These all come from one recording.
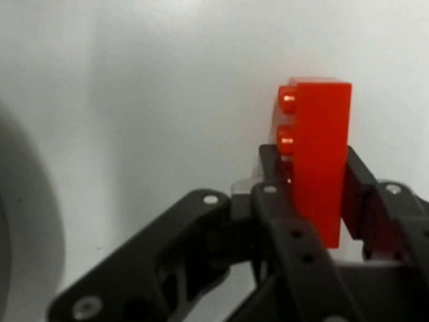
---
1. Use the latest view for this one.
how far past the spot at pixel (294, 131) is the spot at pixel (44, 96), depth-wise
2.4 centimeters
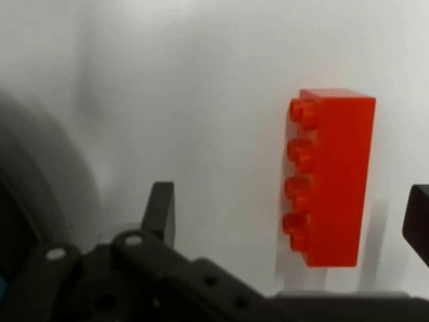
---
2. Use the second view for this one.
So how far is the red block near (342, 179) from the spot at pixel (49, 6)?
12.6 centimeters
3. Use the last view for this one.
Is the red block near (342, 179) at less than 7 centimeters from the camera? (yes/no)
No
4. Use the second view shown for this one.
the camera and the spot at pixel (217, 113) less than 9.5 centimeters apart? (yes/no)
No
